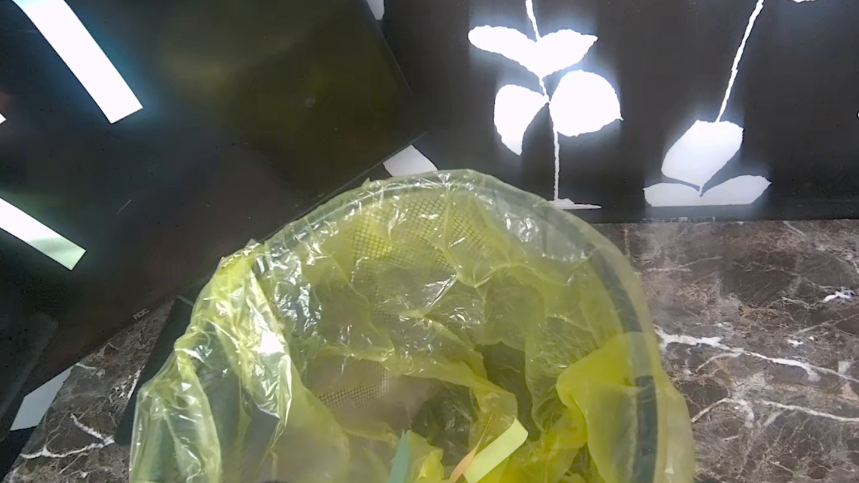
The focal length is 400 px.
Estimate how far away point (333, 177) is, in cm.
36.0
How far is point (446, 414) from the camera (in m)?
0.431
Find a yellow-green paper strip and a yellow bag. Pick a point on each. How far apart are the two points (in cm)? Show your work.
Yellow-green paper strip: at (494, 453), depth ≈ 36.6 cm
Yellow bag: at (434, 319), depth ≈ 33.6 cm
Gap in the image plane ≈ 12.8 cm
Depth gap = 36.6 − 33.6 = 3.0 cm
Distance = √(gap in the image plane² + depth gap²) = √(12.8² + 3.0²) = 13.1 cm
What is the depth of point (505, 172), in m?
0.540
